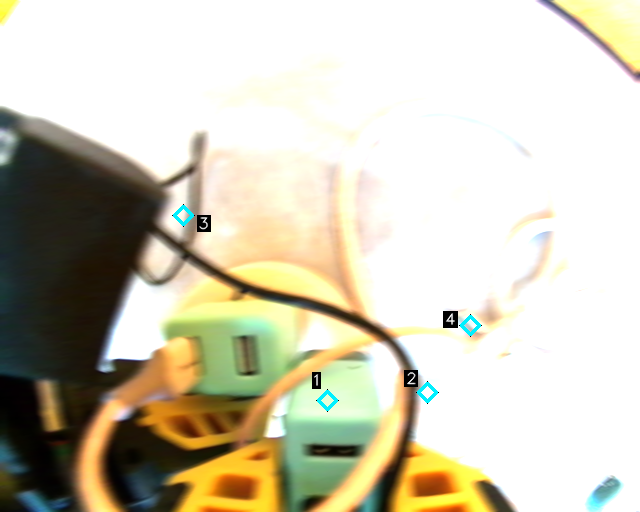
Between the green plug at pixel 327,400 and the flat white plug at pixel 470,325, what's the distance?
11.8 cm
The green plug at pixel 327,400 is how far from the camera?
7.6 cm
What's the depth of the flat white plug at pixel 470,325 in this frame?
16.5 cm
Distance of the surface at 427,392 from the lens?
17.2 cm
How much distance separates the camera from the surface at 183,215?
16.6 cm
